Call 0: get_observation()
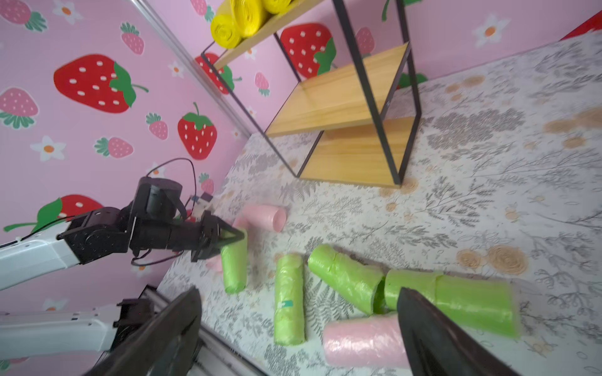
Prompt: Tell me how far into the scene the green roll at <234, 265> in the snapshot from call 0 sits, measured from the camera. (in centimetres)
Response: 44.4 cm

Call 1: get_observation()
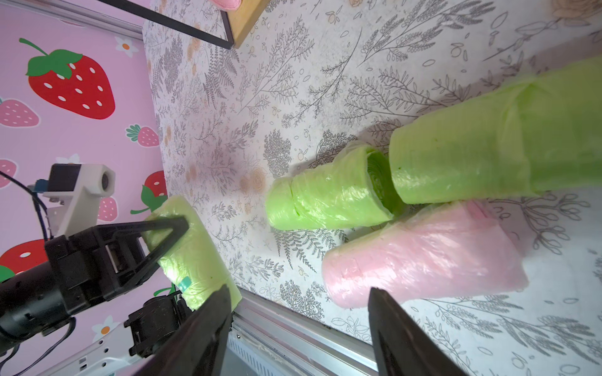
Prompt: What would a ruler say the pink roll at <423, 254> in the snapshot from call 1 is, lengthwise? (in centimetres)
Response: 13.6 cm

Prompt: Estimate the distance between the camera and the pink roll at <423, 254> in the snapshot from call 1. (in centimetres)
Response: 13.4 cm

